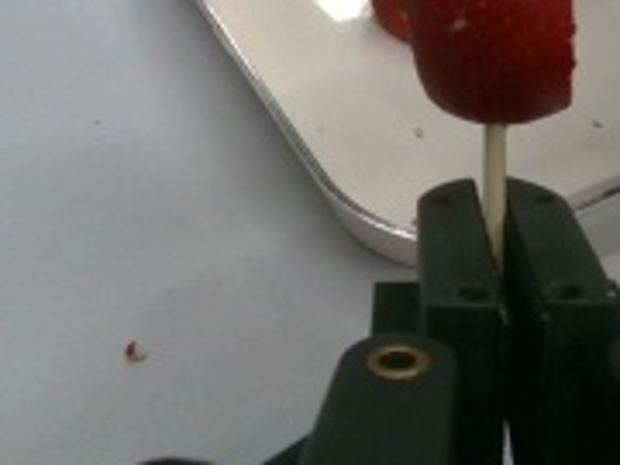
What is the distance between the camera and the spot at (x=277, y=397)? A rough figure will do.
0.14 meters
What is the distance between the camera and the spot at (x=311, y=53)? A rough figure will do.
0.20 meters
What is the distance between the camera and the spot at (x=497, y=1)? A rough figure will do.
0.07 meters
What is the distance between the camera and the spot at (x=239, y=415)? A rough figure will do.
0.14 meters
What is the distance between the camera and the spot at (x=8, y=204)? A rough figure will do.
0.16 meters
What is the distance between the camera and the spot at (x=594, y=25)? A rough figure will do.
0.21 meters
